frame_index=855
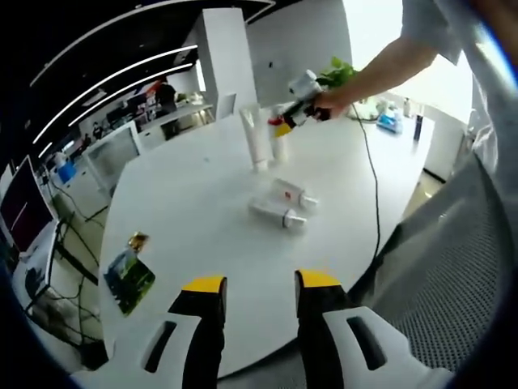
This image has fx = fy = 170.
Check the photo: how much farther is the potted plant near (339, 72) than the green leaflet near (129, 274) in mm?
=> 529 mm
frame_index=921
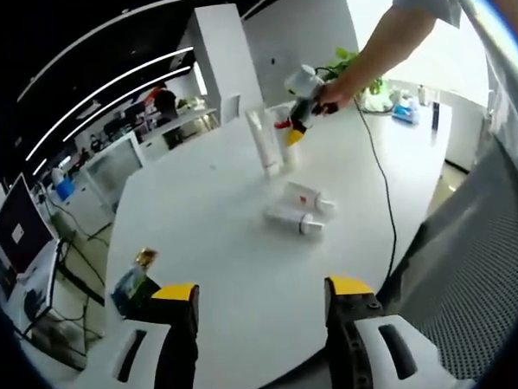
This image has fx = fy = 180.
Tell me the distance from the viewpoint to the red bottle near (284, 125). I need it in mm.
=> 409 mm
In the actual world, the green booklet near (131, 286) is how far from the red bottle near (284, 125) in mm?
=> 499 mm
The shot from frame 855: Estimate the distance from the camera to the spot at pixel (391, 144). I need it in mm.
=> 530 mm
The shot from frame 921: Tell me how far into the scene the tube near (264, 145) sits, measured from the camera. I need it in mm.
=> 422 mm
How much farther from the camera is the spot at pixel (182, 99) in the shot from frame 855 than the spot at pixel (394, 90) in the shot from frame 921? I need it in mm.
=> 3348 mm
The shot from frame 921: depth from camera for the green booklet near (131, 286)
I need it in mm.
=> 279 mm
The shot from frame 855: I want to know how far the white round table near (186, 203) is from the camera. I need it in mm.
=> 411 mm
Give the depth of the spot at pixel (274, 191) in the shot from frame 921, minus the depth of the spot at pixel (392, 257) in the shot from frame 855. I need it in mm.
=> 203 mm
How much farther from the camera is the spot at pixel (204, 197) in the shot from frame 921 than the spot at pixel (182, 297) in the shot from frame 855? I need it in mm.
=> 410 mm
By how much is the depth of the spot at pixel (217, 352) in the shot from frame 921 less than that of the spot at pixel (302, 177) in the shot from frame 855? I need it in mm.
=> 253 mm
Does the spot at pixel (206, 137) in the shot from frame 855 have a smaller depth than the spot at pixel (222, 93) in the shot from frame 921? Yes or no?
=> yes
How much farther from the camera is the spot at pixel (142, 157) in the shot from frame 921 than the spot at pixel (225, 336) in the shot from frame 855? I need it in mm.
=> 859 mm
